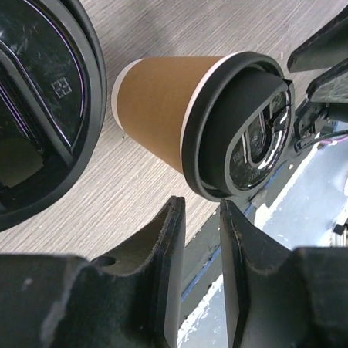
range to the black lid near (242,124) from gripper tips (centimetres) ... 4
